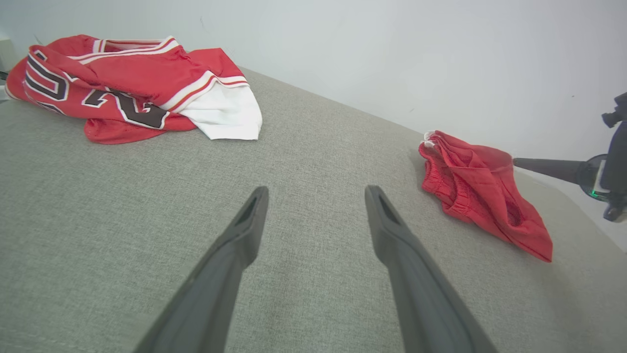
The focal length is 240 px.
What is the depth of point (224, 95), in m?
0.305
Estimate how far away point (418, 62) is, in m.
0.589
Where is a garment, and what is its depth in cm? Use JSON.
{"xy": [144, 88], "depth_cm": 24.1}
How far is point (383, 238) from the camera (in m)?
0.084
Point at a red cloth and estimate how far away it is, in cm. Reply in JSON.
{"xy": [469, 179], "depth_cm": 29.1}
